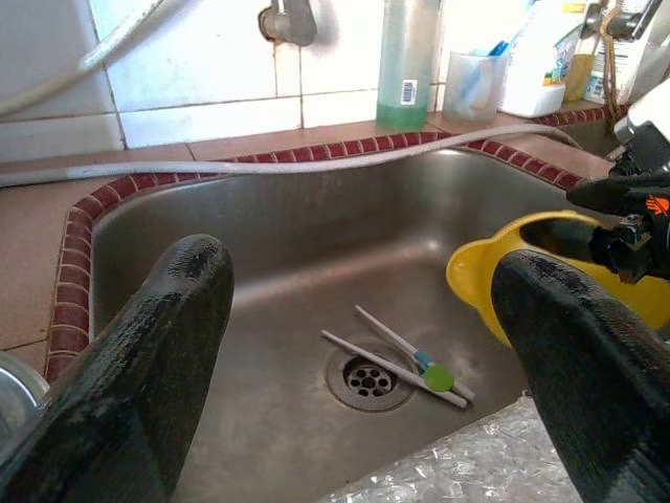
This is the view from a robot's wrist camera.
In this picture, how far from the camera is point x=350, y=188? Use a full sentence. The distance from the camera to point x=350, y=188 is 453mm.
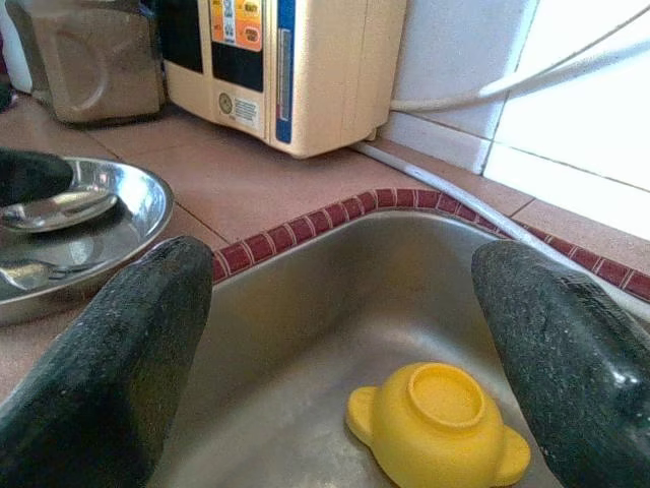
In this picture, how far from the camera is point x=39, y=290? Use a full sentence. The distance from the camera to point x=39, y=290 is 179mm.
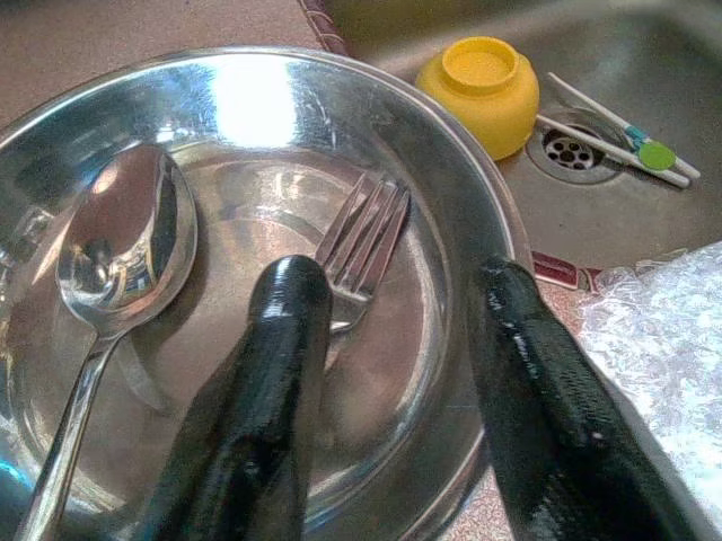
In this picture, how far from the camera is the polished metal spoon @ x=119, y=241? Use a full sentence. The distance from the camera to the polished metal spoon @ x=119, y=241 is 144mm.
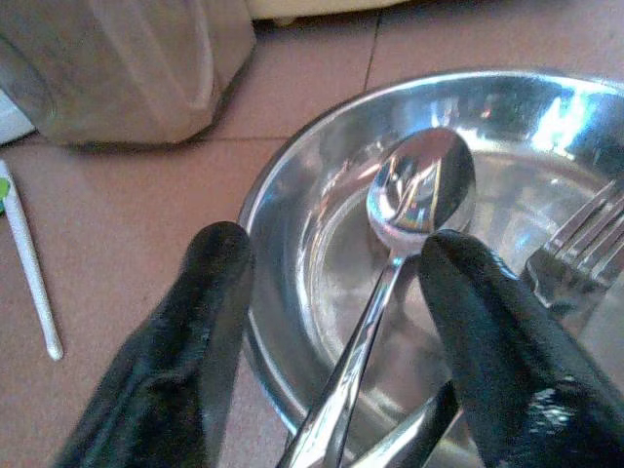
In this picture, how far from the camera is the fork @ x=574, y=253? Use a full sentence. The distance from the camera to the fork @ x=574, y=253 is 125mm.
